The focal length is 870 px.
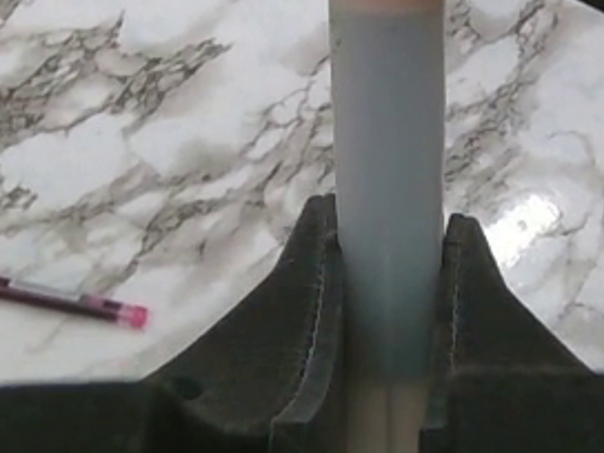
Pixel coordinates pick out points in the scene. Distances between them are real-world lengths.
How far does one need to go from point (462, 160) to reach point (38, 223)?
20.8 centimetres

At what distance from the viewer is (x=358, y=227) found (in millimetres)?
113

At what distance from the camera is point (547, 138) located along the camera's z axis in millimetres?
465

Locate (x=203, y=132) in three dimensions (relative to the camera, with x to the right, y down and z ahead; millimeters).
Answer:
(-48, -48, 448)

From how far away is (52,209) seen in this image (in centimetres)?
42.6

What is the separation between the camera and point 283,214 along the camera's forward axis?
435 mm

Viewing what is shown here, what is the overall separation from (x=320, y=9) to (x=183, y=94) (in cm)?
9.2

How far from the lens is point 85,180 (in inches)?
17.04

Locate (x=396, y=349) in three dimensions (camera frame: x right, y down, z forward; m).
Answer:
(0.013, 0.016, 0.118)

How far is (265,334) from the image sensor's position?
0.09 meters

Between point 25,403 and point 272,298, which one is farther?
point 272,298

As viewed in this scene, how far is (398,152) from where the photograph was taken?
0.352 ft

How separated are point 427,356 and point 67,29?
38.9 cm

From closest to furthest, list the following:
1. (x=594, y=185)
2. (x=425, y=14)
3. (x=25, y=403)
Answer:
(x=25, y=403)
(x=425, y=14)
(x=594, y=185)

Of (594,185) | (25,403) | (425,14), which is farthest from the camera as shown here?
(594,185)

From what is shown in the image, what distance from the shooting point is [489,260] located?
0.12m

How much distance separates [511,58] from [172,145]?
0.638 feet

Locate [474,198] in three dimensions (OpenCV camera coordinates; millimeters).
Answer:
(90, -14, 448)

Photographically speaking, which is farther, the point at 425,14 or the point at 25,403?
the point at 425,14

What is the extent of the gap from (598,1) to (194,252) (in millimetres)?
349

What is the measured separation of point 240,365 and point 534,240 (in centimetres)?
37.6

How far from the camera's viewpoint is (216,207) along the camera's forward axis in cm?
43.3
